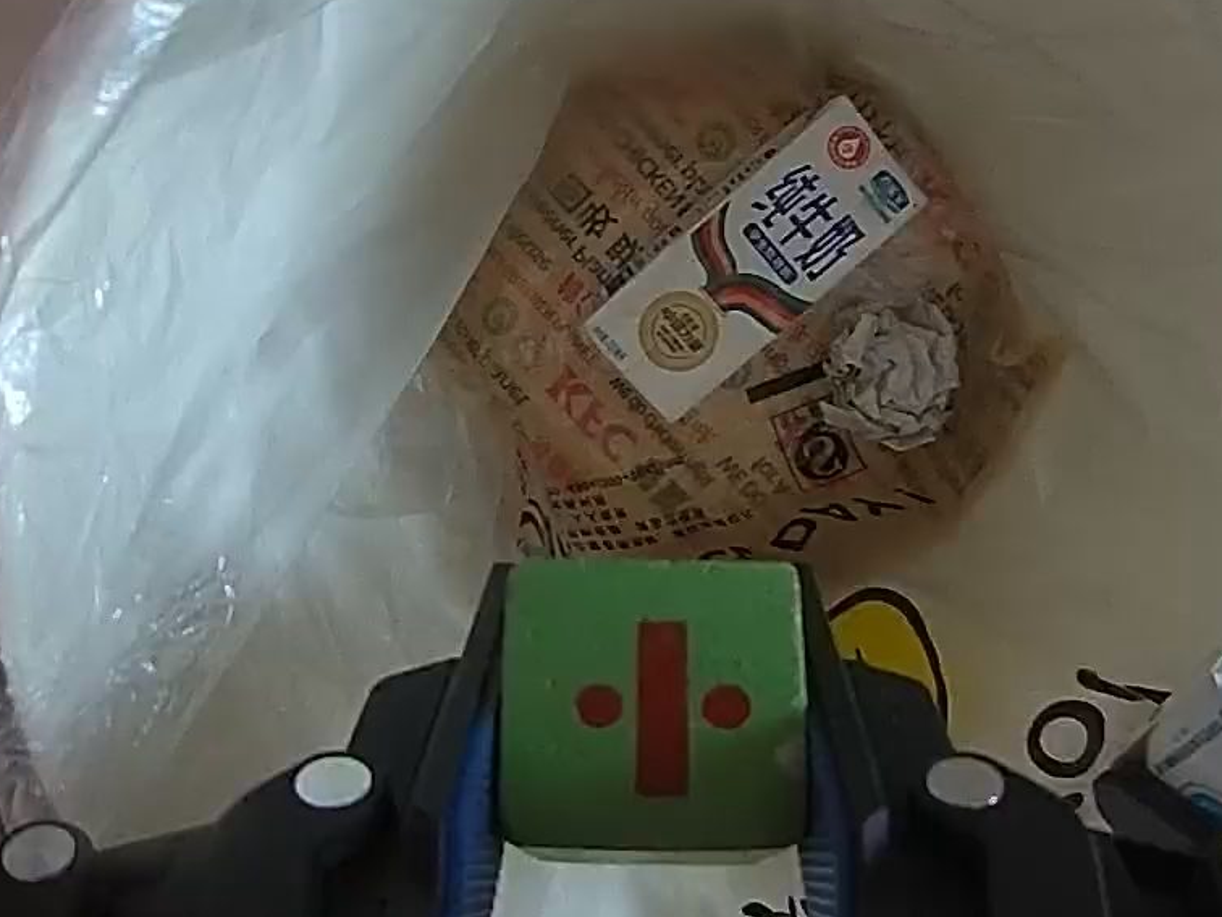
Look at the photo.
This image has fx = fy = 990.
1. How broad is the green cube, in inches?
Approx. 1.2 inches
